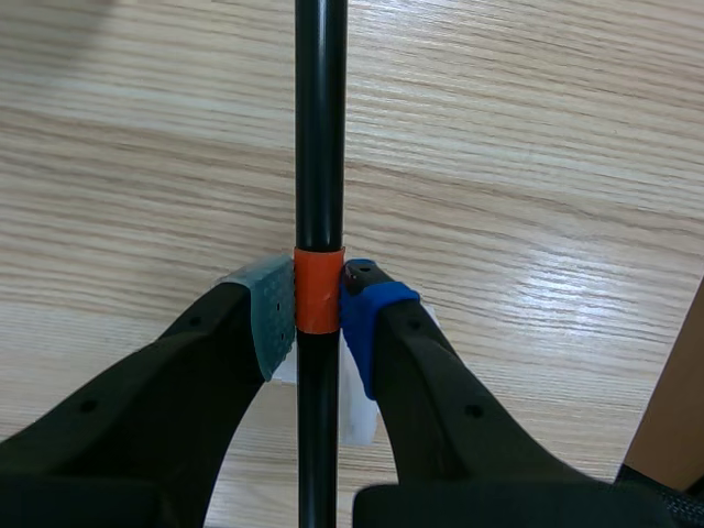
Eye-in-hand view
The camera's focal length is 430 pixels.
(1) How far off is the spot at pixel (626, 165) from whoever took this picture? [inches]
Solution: Around 7.1in
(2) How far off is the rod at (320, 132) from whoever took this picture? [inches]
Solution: Around 3.8in
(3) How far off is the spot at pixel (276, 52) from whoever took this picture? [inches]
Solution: Around 6.3in
